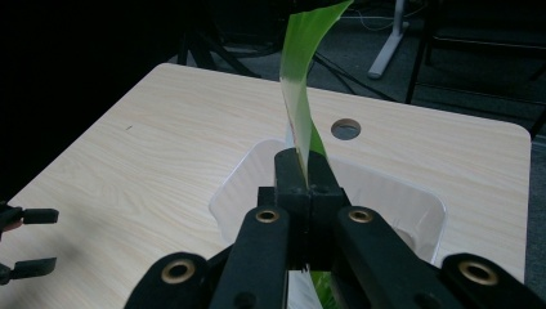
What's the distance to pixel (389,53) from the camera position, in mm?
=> About 1516 mm.
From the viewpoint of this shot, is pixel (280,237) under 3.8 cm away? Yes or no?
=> No.
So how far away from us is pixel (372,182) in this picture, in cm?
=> About 32.5 cm.
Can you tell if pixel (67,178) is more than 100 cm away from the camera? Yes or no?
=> No.
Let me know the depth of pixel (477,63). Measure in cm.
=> About 136.6 cm.
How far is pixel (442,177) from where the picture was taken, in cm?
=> About 39.0 cm.
